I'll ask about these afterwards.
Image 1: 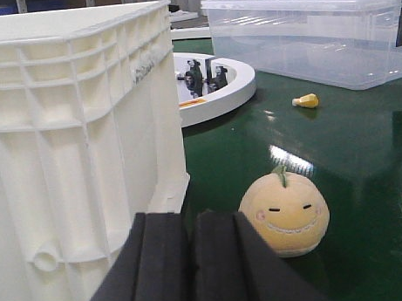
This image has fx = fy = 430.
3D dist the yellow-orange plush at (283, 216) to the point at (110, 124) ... 6.5 in
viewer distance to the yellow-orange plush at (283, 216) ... 13.7 in
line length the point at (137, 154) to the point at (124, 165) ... 1.6 in
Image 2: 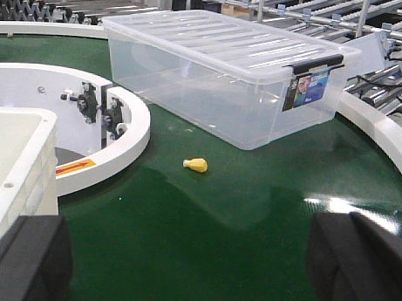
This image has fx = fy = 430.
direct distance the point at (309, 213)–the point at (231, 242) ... 5.8 in
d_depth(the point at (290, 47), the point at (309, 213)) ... 13.2 in
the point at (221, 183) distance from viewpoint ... 29.8 in
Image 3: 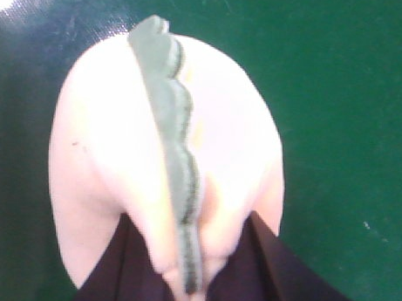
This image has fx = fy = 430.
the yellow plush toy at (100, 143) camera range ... 4.1 in
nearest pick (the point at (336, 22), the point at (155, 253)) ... the point at (155, 253)
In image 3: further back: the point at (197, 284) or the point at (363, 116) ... the point at (363, 116)
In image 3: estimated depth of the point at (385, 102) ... 7.8 in
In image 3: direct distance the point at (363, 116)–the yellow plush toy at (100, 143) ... 5.1 in
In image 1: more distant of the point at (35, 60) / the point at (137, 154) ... the point at (137, 154)
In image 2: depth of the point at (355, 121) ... 41.1 in
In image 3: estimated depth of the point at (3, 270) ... 6.6 in
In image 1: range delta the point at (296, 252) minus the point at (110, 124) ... 4.1 in
